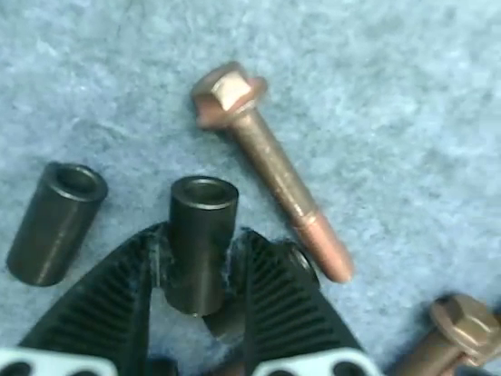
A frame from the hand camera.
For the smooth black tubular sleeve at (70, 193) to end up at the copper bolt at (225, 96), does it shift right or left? Right
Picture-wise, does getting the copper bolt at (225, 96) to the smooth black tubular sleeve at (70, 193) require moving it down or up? Down
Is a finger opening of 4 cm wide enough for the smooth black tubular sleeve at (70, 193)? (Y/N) Y
